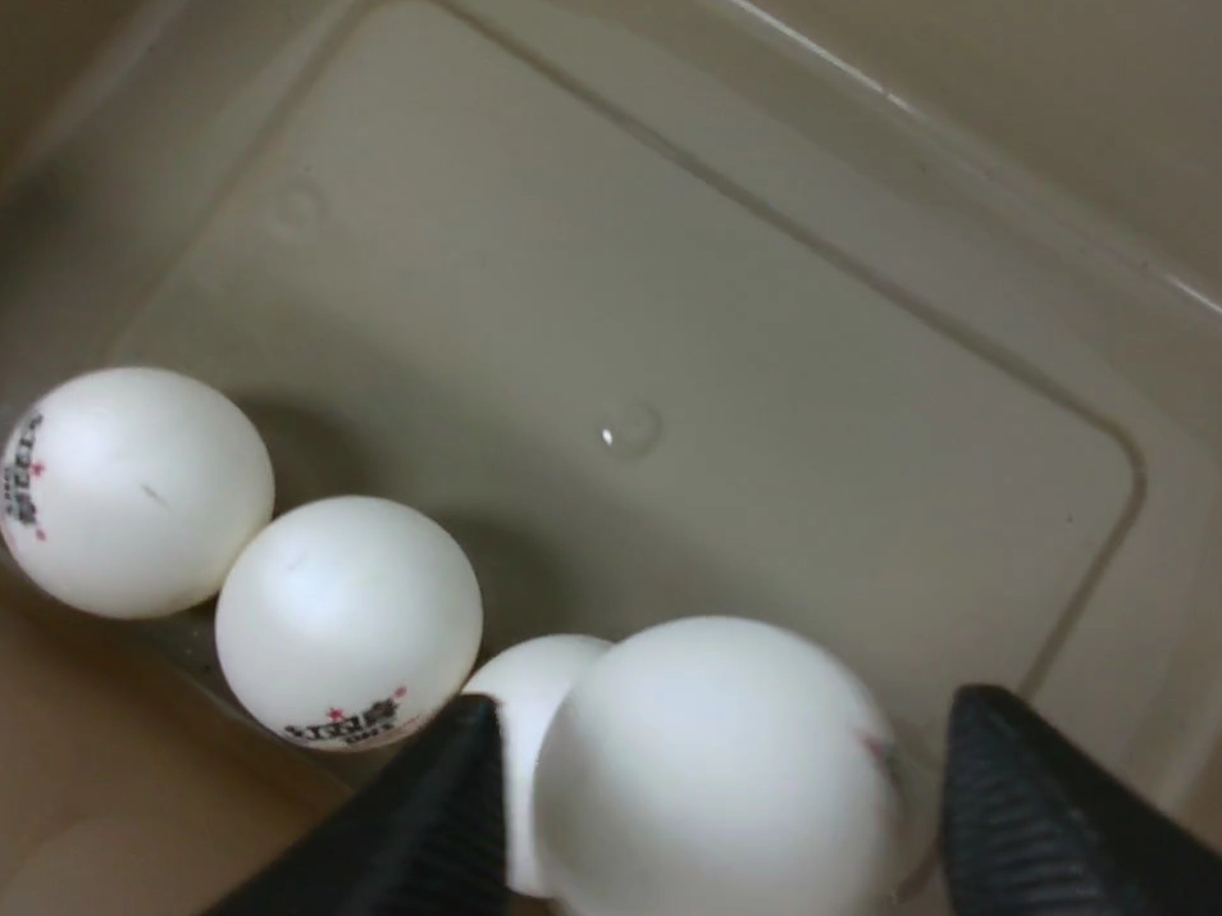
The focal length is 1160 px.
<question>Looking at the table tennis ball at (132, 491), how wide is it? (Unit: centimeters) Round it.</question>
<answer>4 centimeters</answer>
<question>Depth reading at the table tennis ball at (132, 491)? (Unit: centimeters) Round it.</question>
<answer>17 centimeters</answer>
